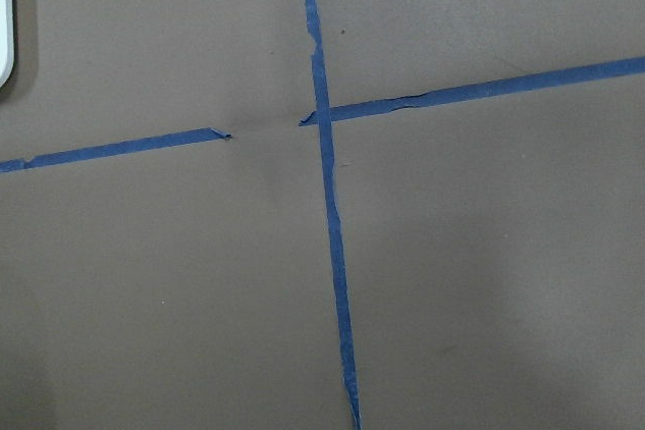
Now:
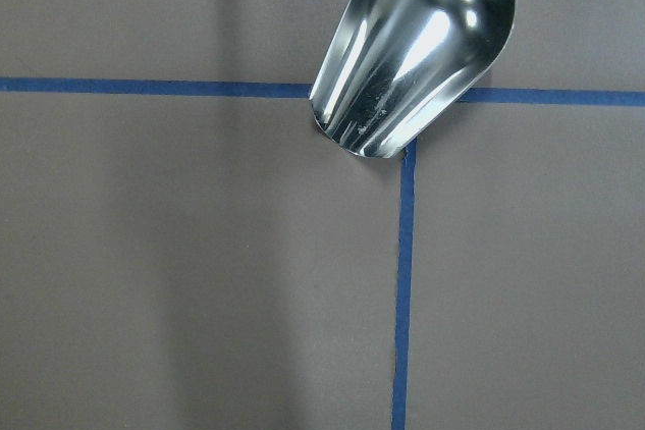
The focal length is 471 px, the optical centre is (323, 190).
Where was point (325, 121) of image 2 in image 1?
out of view
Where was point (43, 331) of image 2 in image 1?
[559, 358]
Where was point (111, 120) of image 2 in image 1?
[618, 107]
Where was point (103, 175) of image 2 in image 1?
[615, 170]
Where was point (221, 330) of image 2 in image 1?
out of view
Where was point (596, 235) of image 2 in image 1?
out of view
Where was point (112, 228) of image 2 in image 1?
[635, 229]
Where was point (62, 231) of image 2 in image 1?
[571, 240]
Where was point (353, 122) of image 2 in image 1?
out of view
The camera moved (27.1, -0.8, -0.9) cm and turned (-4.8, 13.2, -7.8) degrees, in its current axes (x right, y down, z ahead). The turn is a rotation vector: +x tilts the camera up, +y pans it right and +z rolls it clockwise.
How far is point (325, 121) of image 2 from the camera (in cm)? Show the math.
In image 1: out of view, so can't triangulate
Depth ≈ 32.1 cm
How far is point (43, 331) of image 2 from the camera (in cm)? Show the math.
In image 1: (559, 358)
Lens distortion: small
Corrected for the turn = (559, 358) rotated by (4.8, -13.2, 7.8) degrees = (412, 324)
Disparity in x = 412 − 43 = 369 px
Pixels from centre = 412 − 323 = 89 px
Depth = (focal length × move right − pixels from centre × move ahead) ÷ disparity = (471 × 27.1 − 89 × (-0.9)) ÷ 369 = (12764.1 − (-80.1)) ÷ 369 = 12844.2 ÷ 369 = 34.8 cm
